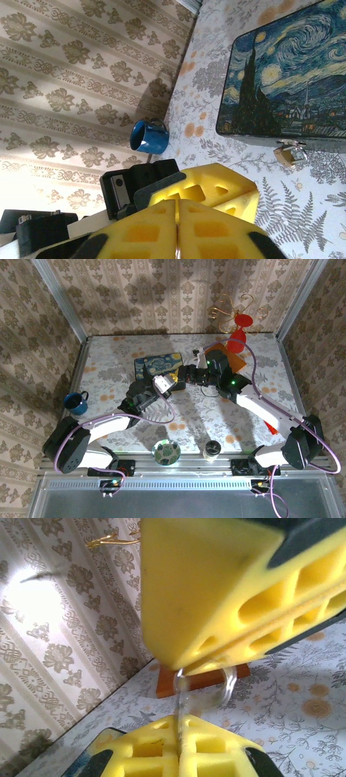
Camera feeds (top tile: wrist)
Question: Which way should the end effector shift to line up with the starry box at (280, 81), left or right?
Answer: right

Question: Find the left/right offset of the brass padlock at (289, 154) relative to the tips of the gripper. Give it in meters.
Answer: 0.167 right

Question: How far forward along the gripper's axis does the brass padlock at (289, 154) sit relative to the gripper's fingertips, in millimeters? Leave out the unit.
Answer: 188

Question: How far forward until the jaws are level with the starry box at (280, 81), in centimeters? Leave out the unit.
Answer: 20.5

